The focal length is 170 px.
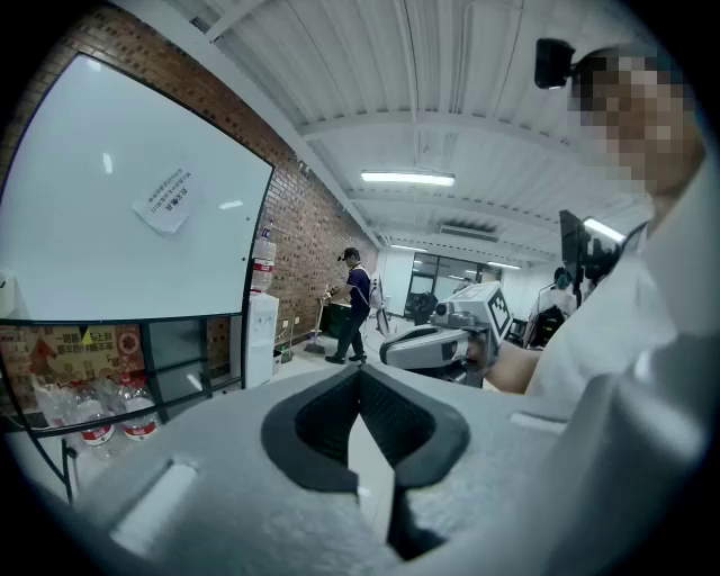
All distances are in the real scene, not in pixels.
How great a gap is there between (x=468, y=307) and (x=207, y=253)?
3.062 feet

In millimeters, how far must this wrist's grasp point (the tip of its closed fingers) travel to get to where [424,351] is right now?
91

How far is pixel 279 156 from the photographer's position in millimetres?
1424

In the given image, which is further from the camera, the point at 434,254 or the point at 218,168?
the point at 434,254

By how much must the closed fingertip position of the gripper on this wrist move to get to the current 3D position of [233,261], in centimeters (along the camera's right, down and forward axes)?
(-64.5, -17.8, 62.1)

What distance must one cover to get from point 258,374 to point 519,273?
634.7 cm

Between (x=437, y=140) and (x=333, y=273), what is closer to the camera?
(x=437, y=140)

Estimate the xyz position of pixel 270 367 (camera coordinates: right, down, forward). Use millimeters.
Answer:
(-858, 774, 1419)

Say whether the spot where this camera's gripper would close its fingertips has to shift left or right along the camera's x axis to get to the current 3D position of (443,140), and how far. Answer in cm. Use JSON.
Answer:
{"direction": "right", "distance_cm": 94.1}

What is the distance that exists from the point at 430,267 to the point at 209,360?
459.4cm

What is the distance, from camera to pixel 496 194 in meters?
2.082

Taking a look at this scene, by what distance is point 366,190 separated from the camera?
9.899 ft

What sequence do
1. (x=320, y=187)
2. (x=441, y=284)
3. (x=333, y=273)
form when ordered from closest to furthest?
1. (x=320, y=187)
2. (x=333, y=273)
3. (x=441, y=284)

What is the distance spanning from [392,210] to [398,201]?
792mm

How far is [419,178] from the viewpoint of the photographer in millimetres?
1821

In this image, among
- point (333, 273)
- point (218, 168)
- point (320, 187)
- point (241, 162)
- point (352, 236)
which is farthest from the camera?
point (352, 236)

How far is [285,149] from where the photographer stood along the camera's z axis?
4.745 feet

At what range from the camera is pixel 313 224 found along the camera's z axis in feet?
7.559

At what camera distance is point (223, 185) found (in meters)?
0.583

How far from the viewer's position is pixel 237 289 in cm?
77.8

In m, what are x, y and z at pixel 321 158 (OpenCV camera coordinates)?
(-0.601, -1.960, 2.196)

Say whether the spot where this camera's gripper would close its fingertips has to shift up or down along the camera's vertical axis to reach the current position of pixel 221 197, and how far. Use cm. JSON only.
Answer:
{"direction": "up", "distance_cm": 46.0}

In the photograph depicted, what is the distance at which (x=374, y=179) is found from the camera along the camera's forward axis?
2015mm

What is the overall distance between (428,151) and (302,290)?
8.235 ft

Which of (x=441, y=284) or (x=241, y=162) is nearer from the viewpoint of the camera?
(x=241, y=162)

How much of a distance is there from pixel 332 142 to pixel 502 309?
2623mm

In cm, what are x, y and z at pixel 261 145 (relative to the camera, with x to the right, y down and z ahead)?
(-91.9, -130.8, 117.1)
